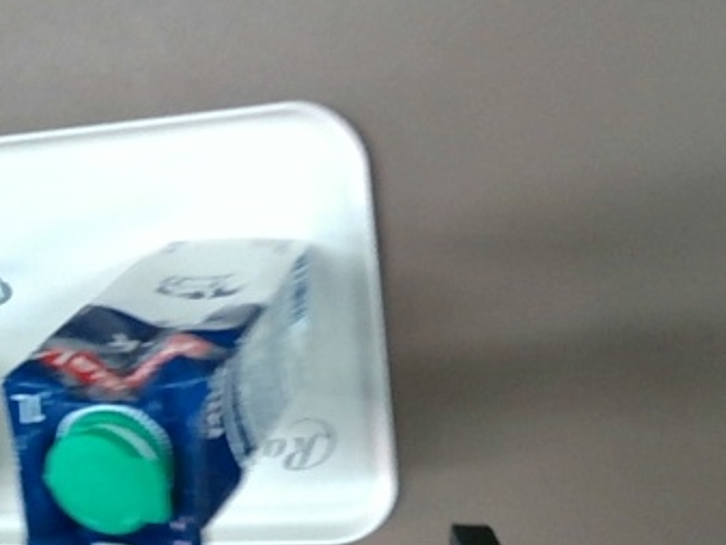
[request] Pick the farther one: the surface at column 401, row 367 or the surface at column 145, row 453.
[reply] The surface at column 401, row 367 is further.
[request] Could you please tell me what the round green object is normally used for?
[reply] It is a screw cap, normally used to open and close the container it is fitted to.
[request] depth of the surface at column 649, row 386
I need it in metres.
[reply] About 0.410m from the camera.
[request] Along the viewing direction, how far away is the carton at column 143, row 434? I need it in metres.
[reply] The carton at column 143, row 434 sits about 0.219m away.
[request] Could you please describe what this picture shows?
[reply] A blue and white carton with a green cap is on a white tray with rounded corners, which rests on a plain greyish-brown surface.
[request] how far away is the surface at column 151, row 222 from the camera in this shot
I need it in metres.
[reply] Depth: 0.399m.
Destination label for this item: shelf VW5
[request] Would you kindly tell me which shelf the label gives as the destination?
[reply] The label gives shelf VW5 as the destination.
